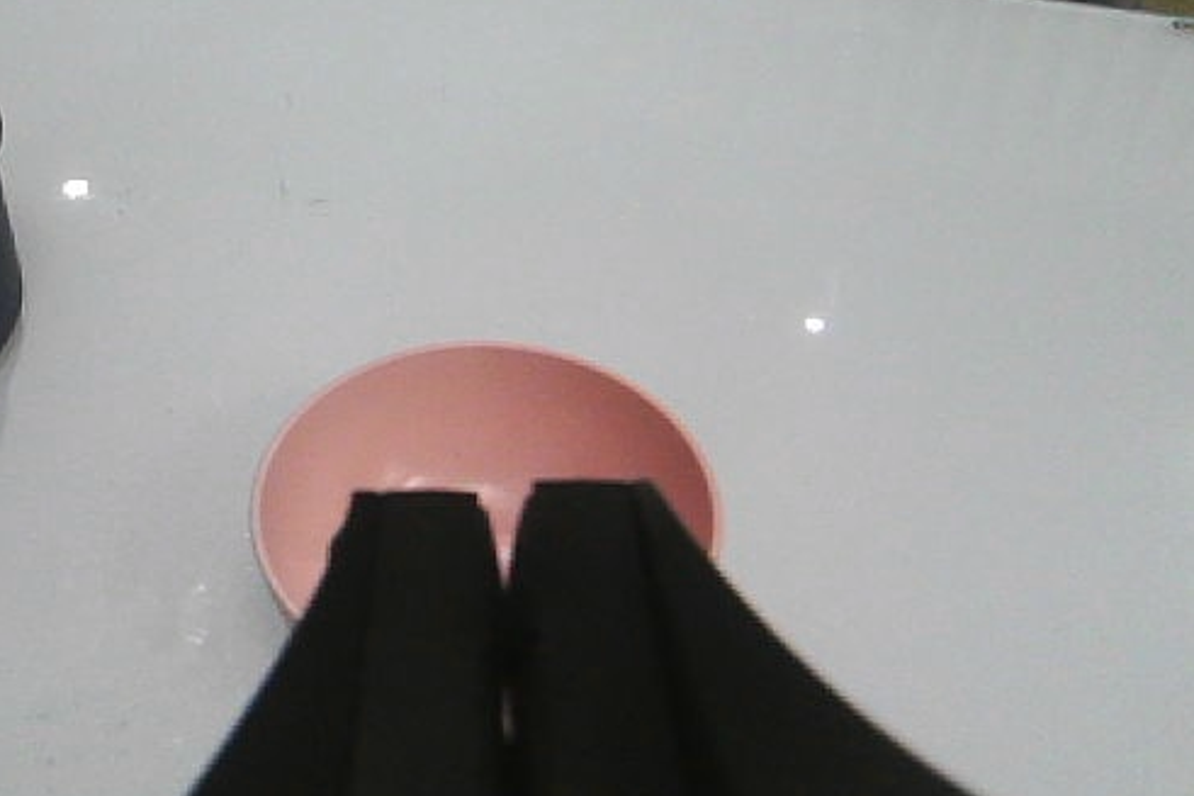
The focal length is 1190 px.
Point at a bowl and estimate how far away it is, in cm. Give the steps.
Location: (487, 422)
Edges: (255, 498), (685, 432)
Size in pixels = sqrt((685 - 255)^2 + (498 - 432)^2) = 435 px
Physical size ≈ 13.4 cm
Depth = focal length * physical size / size in pixels = 1190 * 13.4 / 435 = 36.7 cm
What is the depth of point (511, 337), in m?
0.499
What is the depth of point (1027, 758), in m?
0.347
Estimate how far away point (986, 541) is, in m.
0.414
